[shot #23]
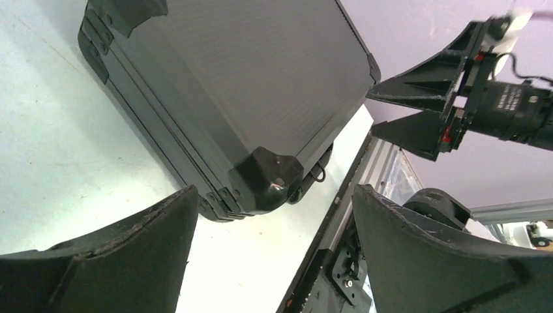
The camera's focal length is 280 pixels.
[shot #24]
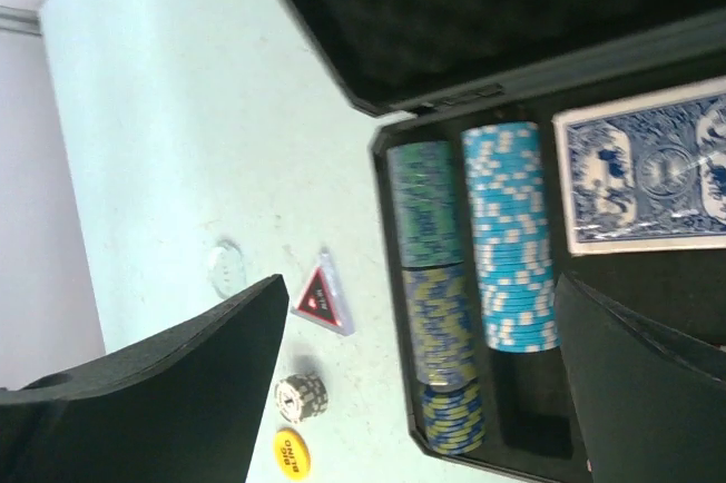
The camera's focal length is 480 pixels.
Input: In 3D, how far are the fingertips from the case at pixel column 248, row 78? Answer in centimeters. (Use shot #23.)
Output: 12.0 centimeters
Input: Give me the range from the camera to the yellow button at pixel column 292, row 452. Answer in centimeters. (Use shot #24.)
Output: 47.3 centimeters
